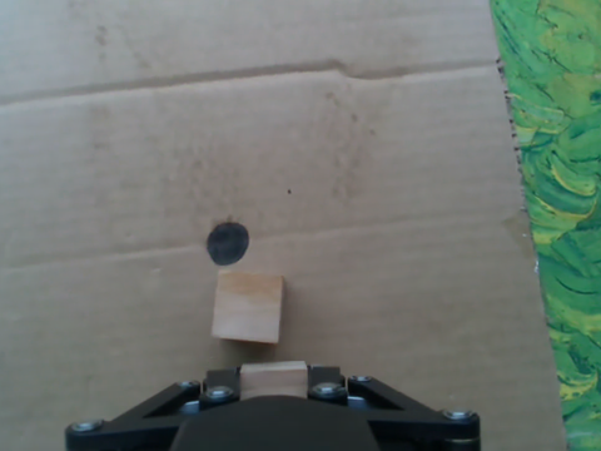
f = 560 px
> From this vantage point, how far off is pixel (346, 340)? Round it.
28 cm
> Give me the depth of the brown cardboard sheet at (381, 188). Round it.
29 cm
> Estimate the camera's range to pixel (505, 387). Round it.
28 cm
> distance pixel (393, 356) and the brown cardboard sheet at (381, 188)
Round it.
9 cm
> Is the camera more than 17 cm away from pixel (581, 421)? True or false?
true
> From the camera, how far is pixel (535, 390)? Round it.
29 cm
